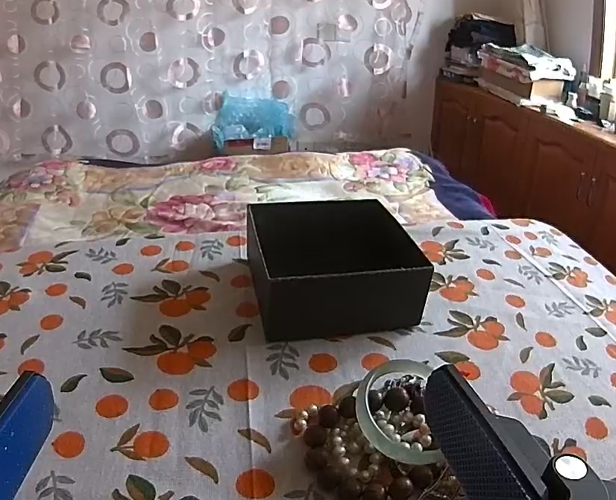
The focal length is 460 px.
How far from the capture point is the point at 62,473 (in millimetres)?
213

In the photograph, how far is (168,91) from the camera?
1.972 metres

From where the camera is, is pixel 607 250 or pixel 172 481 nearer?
pixel 172 481

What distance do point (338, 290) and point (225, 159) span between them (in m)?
1.245

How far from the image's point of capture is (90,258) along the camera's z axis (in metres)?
0.421

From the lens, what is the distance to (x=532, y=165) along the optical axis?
1680mm

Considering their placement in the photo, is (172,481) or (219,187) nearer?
(172,481)

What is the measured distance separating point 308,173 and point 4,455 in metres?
1.414

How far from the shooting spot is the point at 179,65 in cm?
193.3

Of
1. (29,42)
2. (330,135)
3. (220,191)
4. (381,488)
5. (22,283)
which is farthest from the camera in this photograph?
(330,135)

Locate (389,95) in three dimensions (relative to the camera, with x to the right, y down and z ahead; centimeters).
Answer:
(43.1, -77.8, 221.8)

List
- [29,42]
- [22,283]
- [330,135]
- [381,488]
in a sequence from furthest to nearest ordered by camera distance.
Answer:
1. [330,135]
2. [29,42]
3. [22,283]
4. [381,488]

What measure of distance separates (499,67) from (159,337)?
1.928 meters

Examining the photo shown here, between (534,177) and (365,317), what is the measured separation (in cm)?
163.2

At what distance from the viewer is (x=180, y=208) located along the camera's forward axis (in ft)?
3.975

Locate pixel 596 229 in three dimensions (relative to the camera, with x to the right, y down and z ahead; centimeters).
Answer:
(102.3, -6.7, 137.9)

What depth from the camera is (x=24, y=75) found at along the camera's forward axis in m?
1.719

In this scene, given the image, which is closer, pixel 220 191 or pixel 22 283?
pixel 22 283

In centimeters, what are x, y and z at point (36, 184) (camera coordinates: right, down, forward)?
(-81.0, -20.0, 119.9)

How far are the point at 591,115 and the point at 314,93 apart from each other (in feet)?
4.272

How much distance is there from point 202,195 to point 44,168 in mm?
548

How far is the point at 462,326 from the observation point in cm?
36.7

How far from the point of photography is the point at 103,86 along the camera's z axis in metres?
1.866
